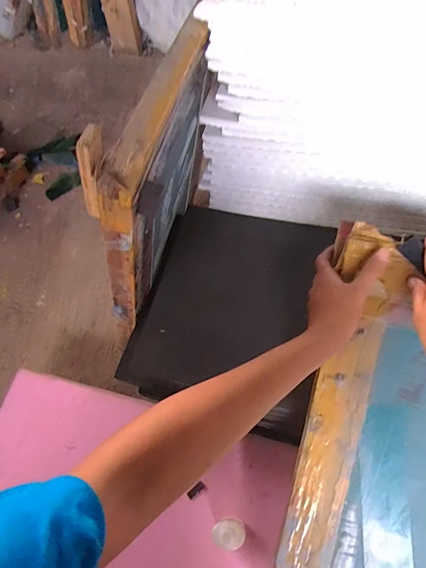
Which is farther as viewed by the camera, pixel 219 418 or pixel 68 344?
pixel 68 344

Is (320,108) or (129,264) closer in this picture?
(129,264)

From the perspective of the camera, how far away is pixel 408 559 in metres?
0.36

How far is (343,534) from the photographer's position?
14.71 inches

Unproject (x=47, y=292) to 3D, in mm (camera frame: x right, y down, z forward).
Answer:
(-357, 17, 774)

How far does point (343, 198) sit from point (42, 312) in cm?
61.9

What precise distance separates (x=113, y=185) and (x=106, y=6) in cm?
130.4

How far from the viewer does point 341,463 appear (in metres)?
0.38

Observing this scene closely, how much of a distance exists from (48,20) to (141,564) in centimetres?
178.2

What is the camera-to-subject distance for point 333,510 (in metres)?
0.38

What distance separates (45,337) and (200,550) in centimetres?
47.0

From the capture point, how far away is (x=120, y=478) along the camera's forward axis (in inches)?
9.08

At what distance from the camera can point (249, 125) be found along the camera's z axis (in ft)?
1.53

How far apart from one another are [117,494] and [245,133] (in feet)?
1.41

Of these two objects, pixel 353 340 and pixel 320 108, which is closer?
pixel 353 340

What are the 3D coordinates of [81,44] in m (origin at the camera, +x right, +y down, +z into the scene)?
(-0.521, -0.945, 1.419)

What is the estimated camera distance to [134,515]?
23.3 centimetres

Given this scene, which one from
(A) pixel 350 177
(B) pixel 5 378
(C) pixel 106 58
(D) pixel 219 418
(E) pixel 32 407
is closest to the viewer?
(D) pixel 219 418

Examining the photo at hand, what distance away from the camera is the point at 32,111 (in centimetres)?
115.9

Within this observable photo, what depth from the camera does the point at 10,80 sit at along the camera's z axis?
4.226 ft

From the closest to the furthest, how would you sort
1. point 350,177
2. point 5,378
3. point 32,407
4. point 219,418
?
point 219,418, point 350,177, point 32,407, point 5,378

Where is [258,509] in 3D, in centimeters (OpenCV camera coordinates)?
(6.3, 31.6, 50.3)

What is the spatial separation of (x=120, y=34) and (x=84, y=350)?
3.890 ft
